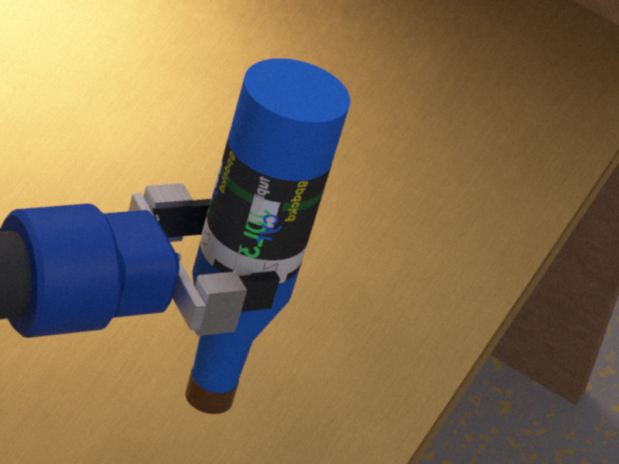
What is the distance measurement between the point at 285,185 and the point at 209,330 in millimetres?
94

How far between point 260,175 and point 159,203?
8.4 cm

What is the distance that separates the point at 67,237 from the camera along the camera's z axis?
1.140 meters

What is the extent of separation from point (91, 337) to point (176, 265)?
1.196ft

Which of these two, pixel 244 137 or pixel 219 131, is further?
pixel 219 131

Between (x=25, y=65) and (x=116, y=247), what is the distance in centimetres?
50.2

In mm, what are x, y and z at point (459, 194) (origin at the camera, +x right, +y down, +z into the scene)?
(112, -28, 1578)

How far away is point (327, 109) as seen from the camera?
114.9cm

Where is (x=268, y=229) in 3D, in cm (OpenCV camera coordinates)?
(-2.3, -0.2, 117.8)

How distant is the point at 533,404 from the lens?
2257mm

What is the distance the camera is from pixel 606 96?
1618 mm

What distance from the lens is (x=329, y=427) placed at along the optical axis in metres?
1.493

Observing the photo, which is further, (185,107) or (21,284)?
(185,107)

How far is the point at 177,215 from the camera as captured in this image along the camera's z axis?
1.227m

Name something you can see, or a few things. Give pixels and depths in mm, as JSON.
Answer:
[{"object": "bottle", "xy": [265, 204], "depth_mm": 1168}]

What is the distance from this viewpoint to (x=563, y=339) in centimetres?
214.6

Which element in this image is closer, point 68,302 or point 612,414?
point 68,302

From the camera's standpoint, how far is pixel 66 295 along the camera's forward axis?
44.75 inches
